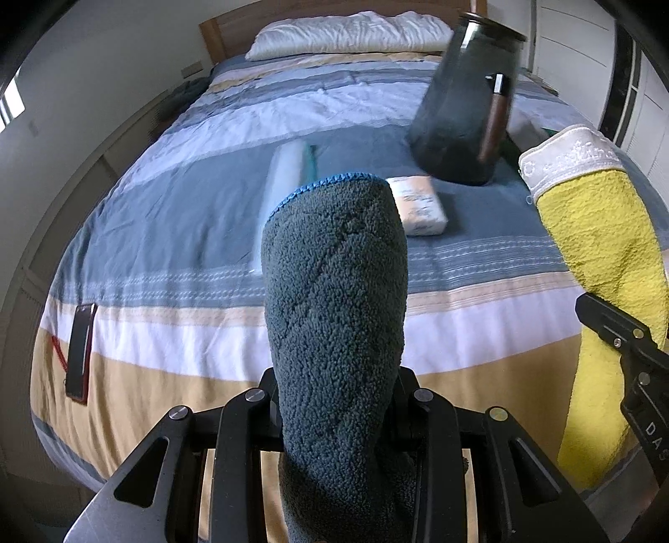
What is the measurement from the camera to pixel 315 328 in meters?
0.075

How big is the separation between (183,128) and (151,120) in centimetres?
102.3

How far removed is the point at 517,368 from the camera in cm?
17.5

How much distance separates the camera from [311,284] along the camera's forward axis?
8.0cm

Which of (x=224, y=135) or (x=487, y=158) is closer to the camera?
(x=487, y=158)

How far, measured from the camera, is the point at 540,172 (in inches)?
3.90

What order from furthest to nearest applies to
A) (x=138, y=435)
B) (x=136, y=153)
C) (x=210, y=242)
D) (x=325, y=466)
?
(x=136, y=153) → (x=210, y=242) → (x=138, y=435) → (x=325, y=466)

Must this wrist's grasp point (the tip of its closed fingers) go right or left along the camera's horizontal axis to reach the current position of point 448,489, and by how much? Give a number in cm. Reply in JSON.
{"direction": "right", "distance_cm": 2.5}

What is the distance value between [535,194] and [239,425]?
0.544ft

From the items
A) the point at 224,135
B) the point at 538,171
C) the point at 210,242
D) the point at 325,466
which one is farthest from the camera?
the point at 224,135

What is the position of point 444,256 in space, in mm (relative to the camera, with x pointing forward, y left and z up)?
(242, -106, 28)

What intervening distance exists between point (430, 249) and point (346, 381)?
0.694 feet

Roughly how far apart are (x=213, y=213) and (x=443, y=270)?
0.997 feet

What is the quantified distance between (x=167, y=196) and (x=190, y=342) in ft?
1.031

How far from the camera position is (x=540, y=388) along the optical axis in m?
0.161

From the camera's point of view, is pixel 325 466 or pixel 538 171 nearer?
pixel 325 466

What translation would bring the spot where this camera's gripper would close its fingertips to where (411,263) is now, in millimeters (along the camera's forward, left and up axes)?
(113, -71, 55)

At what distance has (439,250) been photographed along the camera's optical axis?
0.247 m

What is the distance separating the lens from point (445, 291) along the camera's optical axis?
22.4cm

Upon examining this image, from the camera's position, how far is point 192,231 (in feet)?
1.036

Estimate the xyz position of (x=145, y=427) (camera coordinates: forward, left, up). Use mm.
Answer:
(189, 205, -153)

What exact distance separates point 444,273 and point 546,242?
150 mm

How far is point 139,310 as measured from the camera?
0.854 ft

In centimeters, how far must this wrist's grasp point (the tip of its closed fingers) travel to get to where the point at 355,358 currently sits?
6.2

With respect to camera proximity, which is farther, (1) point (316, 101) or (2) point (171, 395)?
(1) point (316, 101)

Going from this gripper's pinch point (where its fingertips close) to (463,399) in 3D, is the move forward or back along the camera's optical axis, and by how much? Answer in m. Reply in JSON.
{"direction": "forward", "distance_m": 0.044}

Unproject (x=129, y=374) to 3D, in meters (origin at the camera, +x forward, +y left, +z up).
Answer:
(0.220, 0.245, -0.106)
